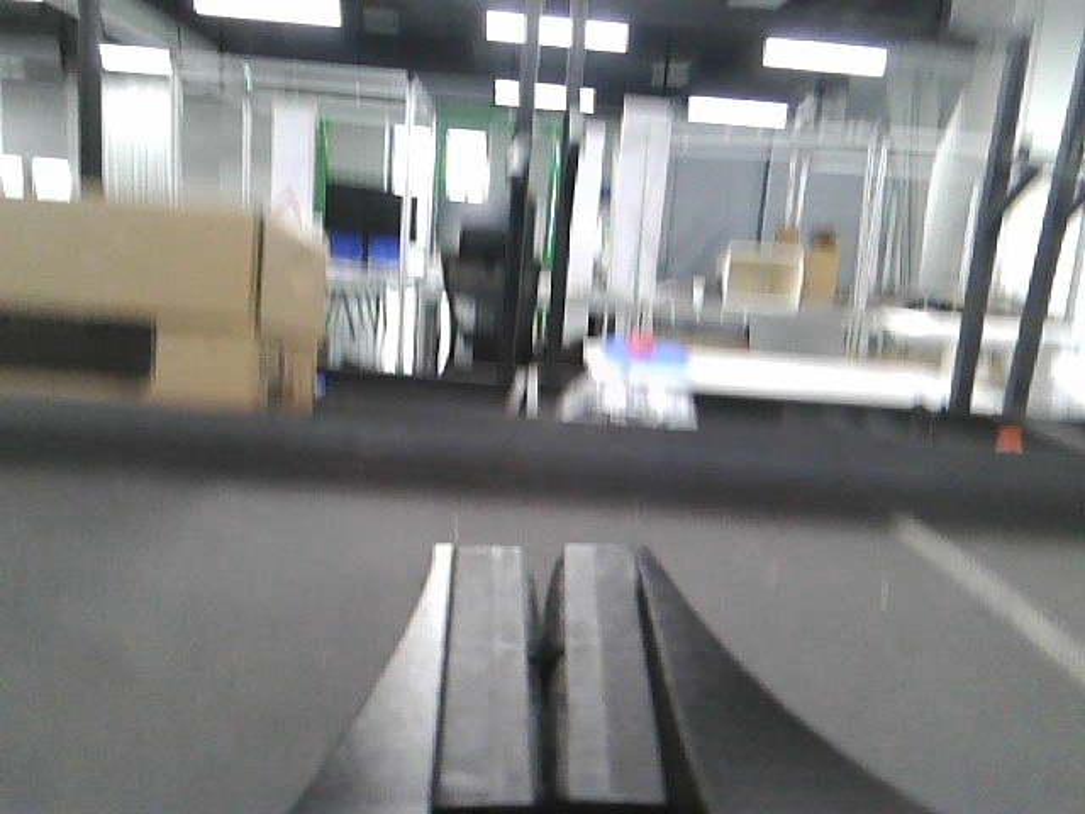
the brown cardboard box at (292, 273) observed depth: 104.9 centimeters.
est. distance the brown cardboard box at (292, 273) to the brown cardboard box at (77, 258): 23.2 centimeters.
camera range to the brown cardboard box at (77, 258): 92.8 centimeters.
